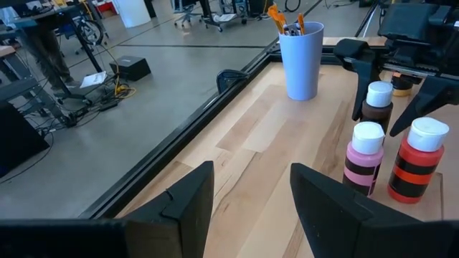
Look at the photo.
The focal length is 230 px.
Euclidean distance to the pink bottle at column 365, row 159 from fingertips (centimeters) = 17.0
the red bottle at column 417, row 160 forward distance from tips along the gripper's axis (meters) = 0.103
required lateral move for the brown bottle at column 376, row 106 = right
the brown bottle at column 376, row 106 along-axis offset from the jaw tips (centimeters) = 17.7
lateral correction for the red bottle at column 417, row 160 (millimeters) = 169 to the right
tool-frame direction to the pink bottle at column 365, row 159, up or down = down
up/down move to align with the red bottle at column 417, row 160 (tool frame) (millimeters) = 48 down
